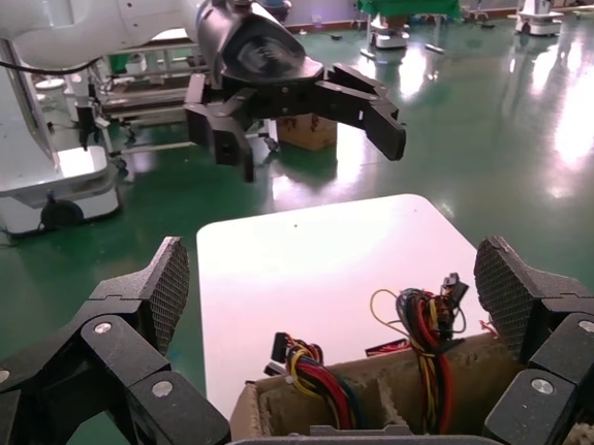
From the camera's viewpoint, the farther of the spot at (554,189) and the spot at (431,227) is the spot at (554,189).
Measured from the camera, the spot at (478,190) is 2.34 metres away.
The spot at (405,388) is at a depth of 0.40 metres.
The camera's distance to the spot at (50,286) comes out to 1.75 metres.
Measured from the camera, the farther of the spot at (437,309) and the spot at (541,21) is the spot at (541,21).
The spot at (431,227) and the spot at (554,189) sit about 1.66 metres from each other.
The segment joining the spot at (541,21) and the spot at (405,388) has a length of 6.14 metres.
